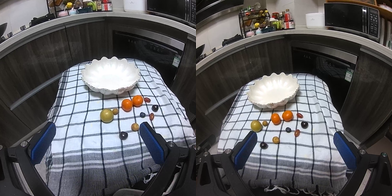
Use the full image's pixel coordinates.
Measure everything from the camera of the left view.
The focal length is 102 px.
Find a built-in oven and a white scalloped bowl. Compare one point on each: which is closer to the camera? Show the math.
Built-in oven: at (146, 47), depth ≈ 61.6 cm
White scalloped bowl: at (110, 76), depth ≈ 54.2 cm
Compare the depths: 54.2 < 61.6
Closer: white scalloped bowl
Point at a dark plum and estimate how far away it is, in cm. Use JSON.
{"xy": [123, 135], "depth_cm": 29.2}
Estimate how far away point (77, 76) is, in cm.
56.3
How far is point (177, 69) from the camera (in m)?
0.511
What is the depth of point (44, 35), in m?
0.477
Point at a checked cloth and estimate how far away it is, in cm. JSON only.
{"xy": [82, 139], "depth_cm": 30.6}
